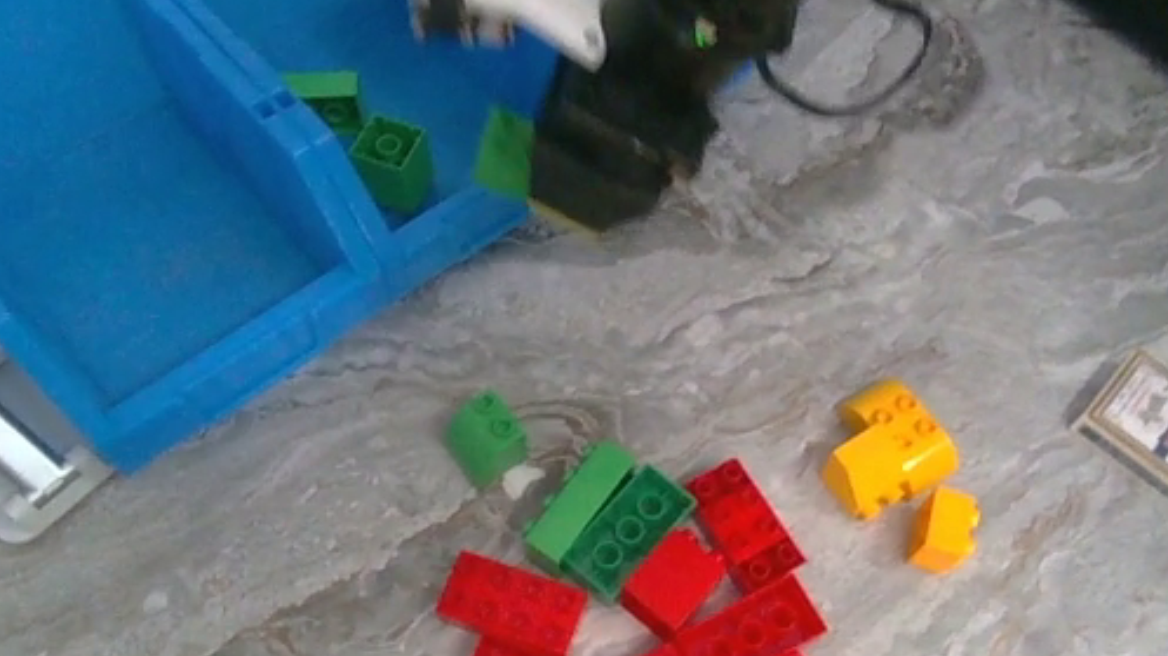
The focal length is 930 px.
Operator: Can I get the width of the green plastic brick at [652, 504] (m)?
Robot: About 0.029 m.
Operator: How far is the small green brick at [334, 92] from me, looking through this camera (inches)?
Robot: Roughly 20.8 in from the viewpoint.
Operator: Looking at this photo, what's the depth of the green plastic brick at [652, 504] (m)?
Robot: I'd say 0.451 m.
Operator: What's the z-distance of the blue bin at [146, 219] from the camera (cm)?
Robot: Looks like 52.0 cm.
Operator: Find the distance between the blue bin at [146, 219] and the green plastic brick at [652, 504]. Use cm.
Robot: I get 33.4 cm.
